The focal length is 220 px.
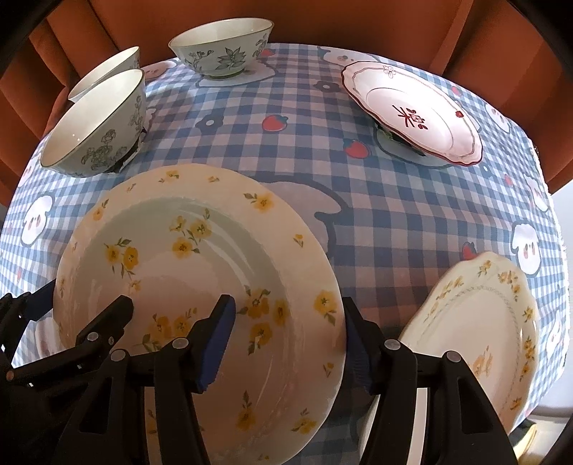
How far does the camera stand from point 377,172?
6.56 inches

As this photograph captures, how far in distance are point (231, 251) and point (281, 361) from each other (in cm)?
6.6

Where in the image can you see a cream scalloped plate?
(476,322)

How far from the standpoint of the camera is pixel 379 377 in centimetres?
6.4

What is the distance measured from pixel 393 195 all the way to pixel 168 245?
0.565ft

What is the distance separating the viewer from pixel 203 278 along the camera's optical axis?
129mm

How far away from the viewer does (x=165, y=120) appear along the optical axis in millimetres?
187

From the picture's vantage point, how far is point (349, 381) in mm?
117

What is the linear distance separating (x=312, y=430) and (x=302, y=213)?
134 millimetres

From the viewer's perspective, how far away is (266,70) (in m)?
0.218

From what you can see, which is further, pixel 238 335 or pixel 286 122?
pixel 286 122

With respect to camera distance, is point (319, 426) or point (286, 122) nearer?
point (319, 426)

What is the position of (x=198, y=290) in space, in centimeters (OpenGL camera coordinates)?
(-5.4, -2.8, -12.9)

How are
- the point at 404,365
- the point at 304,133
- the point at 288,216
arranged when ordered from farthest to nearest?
1. the point at 304,133
2. the point at 288,216
3. the point at 404,365

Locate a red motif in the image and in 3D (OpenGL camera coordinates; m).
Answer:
[412, 111], at (0.151, 0.159, -0.193)

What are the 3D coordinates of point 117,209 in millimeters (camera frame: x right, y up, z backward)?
(-113, 24, -117)

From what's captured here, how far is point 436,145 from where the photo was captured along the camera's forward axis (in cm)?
17.7

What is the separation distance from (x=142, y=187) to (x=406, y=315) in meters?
0.198

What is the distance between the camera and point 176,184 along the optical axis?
0.121 meters
